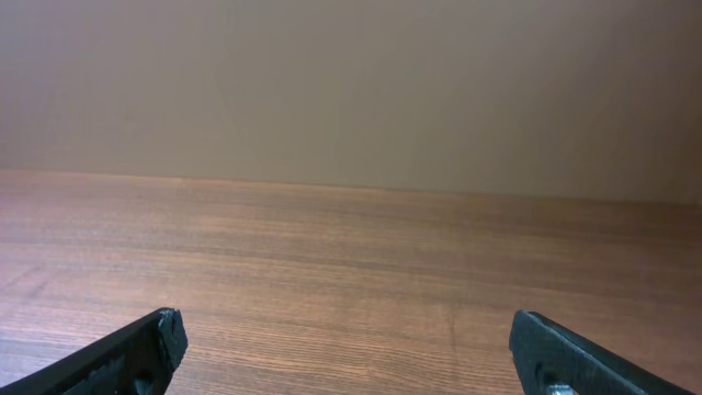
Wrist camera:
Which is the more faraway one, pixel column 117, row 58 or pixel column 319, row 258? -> It's pixel column 117, row 58.
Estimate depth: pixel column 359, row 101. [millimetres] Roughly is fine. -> The depth is 566 mm.
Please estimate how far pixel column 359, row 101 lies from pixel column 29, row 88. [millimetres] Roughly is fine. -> roughly 574 mm
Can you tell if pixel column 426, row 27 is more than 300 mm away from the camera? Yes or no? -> yes
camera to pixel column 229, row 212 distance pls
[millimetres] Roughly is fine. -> About 549 mm from the camera.
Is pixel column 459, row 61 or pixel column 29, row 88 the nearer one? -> Pixel column 459, row 61 is closer.
